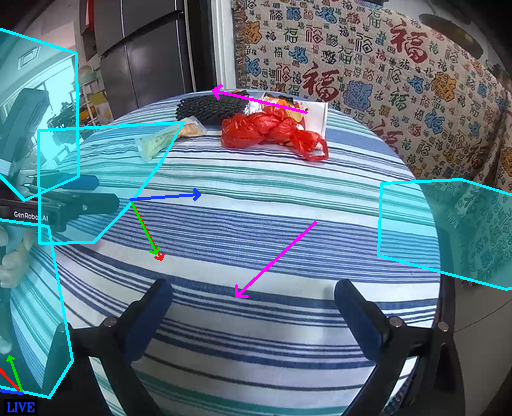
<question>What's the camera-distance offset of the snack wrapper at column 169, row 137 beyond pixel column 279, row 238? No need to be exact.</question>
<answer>78 mm</answer>
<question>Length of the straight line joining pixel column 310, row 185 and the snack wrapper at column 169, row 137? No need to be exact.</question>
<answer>181 mm</answer>
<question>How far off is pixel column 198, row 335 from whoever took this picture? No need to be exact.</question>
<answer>99 mm</answer>
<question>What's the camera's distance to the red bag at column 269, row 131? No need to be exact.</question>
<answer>198 mm</answer>
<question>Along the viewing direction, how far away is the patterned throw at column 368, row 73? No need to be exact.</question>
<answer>365 mm</answer>
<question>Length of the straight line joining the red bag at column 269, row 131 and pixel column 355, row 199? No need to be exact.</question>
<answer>115 mm</answer>
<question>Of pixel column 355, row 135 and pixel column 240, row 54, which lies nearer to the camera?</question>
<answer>pixel column 355, row 135</answer>
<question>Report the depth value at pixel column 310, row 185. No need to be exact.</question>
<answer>181 mm</answer>
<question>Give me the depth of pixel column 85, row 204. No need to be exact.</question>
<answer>114 mm</answer>
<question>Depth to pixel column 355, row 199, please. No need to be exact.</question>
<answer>172 mm</answer>
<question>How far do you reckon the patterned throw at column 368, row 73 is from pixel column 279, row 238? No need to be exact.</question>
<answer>570 mm</answer>
